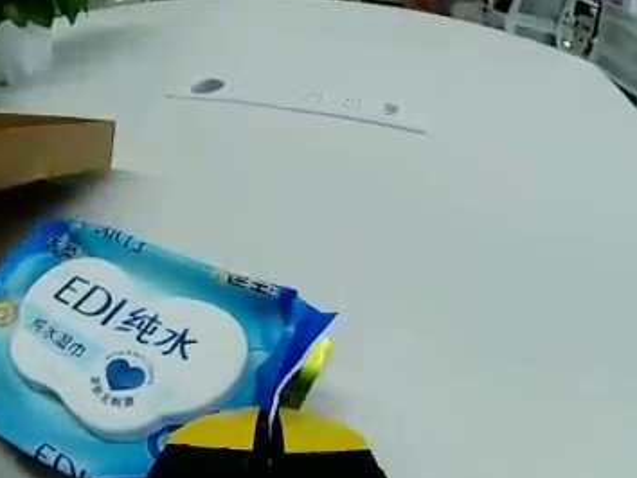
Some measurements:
camera to the round white table at column 483, row 254 distance pls
I need it in inches. No need to be exact. 10
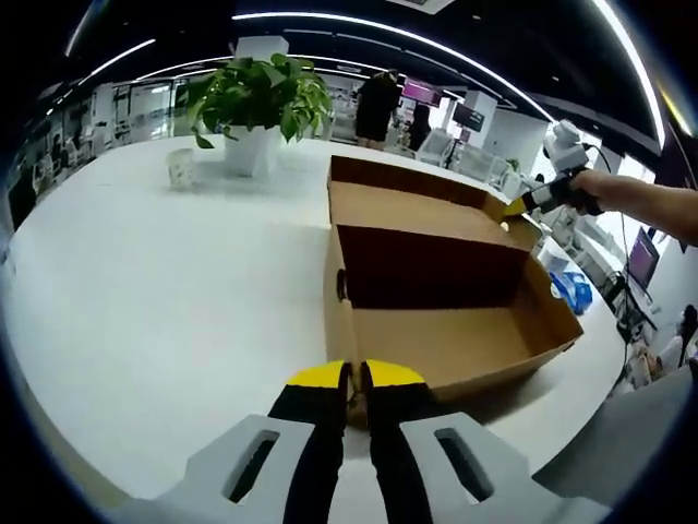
camera to the potted plant at column 259, row 104 distance pls
I need it in inches. No need to be exact. 13
